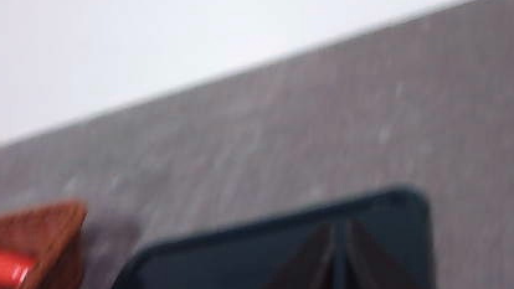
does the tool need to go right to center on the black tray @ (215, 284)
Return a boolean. false
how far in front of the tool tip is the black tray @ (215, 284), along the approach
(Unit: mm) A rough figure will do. 246
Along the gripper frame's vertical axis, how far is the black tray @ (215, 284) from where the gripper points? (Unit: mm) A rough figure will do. down by 214
